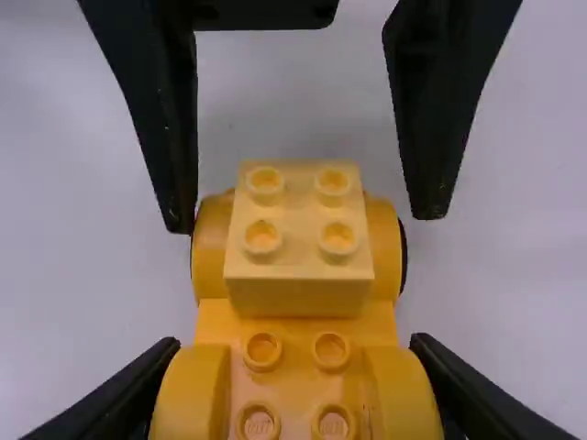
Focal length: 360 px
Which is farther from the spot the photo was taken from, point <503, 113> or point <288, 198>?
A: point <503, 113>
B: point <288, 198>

A

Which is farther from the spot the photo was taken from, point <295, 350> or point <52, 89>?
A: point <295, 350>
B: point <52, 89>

B

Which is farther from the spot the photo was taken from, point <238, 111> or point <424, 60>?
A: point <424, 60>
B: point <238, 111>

B

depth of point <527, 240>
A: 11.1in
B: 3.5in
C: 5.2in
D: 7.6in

C

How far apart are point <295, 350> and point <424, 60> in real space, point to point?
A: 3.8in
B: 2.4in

A

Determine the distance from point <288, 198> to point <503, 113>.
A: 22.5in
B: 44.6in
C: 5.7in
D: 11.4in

C

